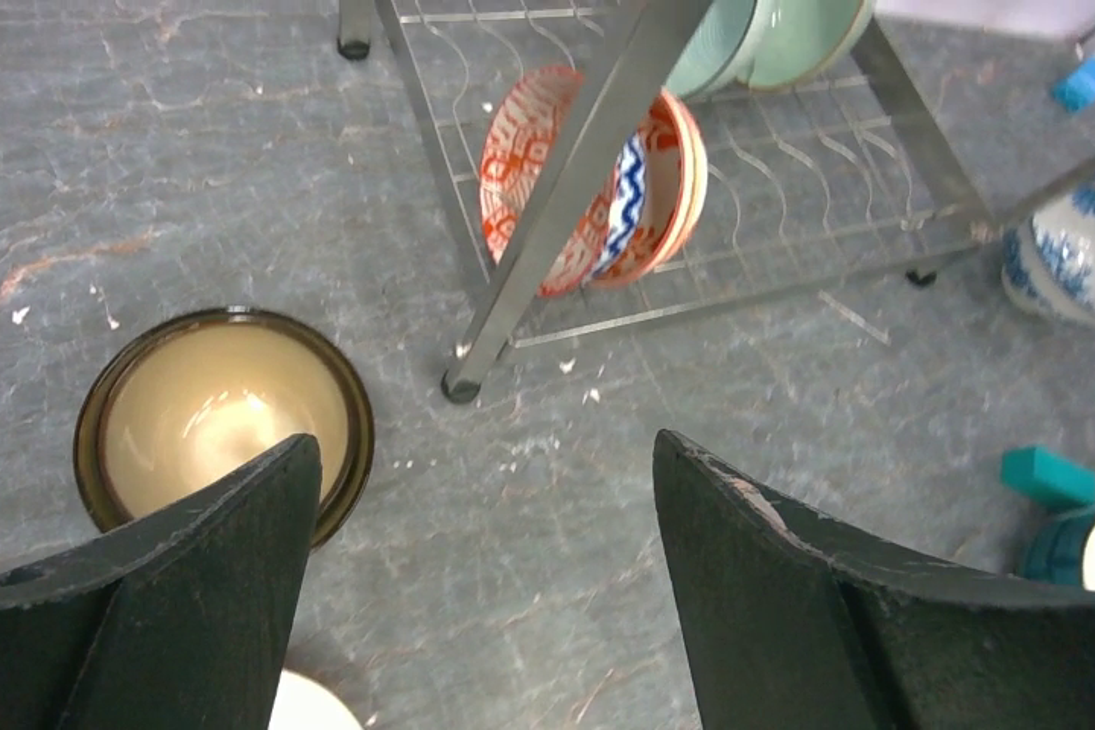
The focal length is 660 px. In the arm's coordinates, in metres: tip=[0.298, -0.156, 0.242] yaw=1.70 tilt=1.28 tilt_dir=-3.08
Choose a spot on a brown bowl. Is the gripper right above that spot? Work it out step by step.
Brown bowl: pixel (233, 379)
Spot straight below the gripper: (394, 559)
Error right in the image ≈ -0.087 m
Error up in the image ≈ 0.079 m
Image right, in the arm's axes = (cos(yaw), sin(yaw)) = (cos(1.70), sin(1.70)) = (-0.129, 0.992)
Image up, in the arm's axes = (-sin(yaw), cos(yaw)) = (-0.992, -0.129)
Move = error right × image right + error up × image up = -0.087 × (-0.129, 0.992) + 0.079 × (-0.992, -0.129) = (-0.067, -0.096) m
Goal = tip + move = (0.298, -0.156) + (-0.067, -0.096) = (0.231, -0.252) m
Length of the move = √((-0.067)² + (-0.096)²) = 0.117 m
Lined up (within 0.02 m)? 0.117 ≥ 0.02, so no
